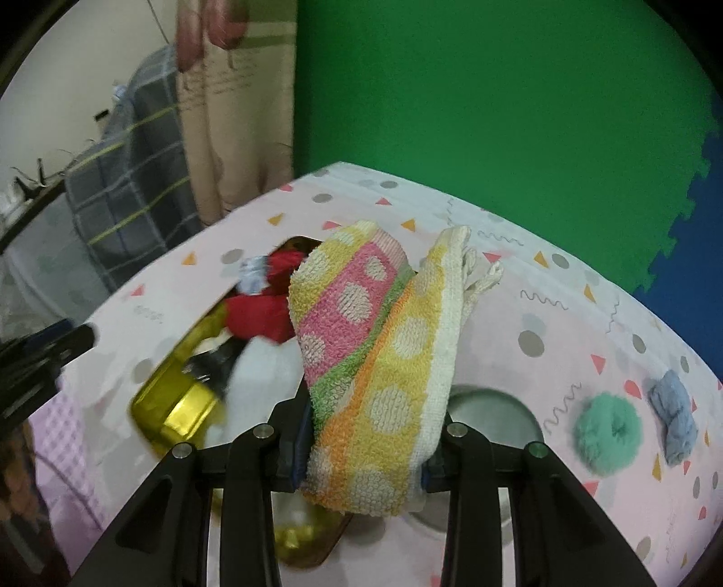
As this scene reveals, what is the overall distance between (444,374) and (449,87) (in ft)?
1.496

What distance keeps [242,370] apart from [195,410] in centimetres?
9.6

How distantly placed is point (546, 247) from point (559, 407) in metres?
0.255

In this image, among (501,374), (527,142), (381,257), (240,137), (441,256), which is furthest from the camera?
(240,137)

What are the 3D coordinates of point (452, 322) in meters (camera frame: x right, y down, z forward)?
(0.032, 0.005, 0.092)

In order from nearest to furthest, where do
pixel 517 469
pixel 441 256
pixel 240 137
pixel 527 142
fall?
pixel 517 469 < pixel 441 256 < pixel 527 142 < pixel 240 137

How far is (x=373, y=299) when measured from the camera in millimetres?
109

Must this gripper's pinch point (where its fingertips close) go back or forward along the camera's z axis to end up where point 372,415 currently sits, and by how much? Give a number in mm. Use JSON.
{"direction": "back", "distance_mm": 50}

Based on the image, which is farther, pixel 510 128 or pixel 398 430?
pixel 510 128

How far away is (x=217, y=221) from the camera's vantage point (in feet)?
1.651

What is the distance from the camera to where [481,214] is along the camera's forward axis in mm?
395

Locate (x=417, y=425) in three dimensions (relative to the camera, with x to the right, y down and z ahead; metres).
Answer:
(0.017, 0.035, 0.076)

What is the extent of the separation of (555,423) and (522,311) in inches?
5.08

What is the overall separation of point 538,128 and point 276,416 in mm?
449

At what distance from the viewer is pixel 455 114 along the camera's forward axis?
348mm

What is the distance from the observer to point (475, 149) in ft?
1.192

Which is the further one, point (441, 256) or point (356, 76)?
point (356, 76)

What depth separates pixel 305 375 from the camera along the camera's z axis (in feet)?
0.323

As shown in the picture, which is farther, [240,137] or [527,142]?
[240,137]

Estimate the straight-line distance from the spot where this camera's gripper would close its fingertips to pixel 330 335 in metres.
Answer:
0.041

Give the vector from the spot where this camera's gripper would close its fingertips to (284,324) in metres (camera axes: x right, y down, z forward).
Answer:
(-0.051, -0.024, 0.051)

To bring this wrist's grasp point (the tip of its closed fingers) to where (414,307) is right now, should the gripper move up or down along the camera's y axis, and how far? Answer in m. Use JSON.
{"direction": "up", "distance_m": 0.036}

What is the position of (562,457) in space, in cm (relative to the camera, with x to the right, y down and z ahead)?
(17.0, 12.7, 16.2)

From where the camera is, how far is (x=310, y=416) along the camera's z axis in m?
0.089

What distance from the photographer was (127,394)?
0.197 m

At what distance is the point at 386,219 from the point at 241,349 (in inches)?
11.00

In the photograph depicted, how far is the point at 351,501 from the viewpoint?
7.1cm
